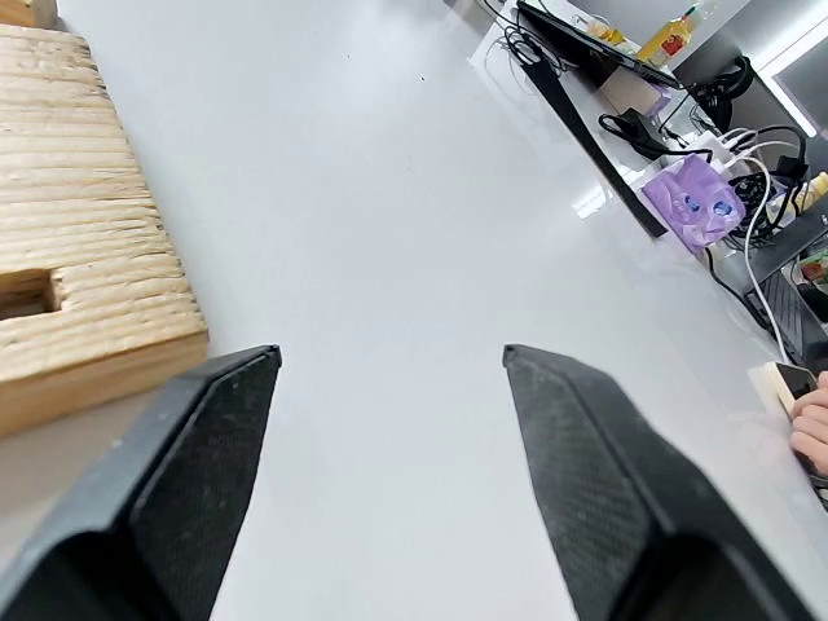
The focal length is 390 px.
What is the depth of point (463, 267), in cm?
25.3
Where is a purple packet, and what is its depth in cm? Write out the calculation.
Position in the image: (700, 206)
Edges: (668, 167), (723, 236)
Size in pixels = sqrt((723 - 668)**2 + (236 - 167)**2) = 88 px
True size ~ 11.5 cm
Distance from the camera = focal length * true size / size in pixels = 390 * 11.5 / 88 = 51.0 cm
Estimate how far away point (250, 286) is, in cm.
16.8
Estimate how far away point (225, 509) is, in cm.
7.3
